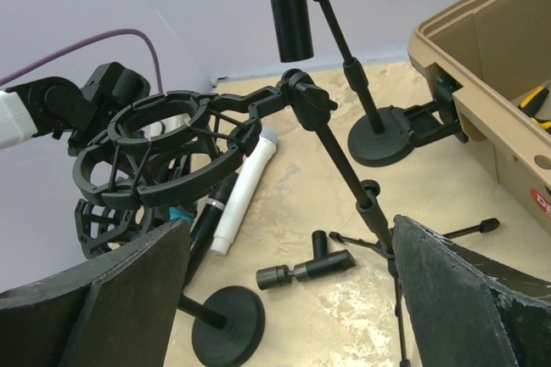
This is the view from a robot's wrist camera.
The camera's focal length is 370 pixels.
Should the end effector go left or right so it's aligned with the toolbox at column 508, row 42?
right
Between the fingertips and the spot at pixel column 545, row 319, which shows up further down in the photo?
the spot at pixel column 545, row 319
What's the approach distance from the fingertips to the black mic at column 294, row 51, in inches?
10.4 inches
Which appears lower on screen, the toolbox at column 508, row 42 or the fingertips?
the fingertips
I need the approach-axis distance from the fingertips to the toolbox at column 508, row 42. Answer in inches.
12.7 inches
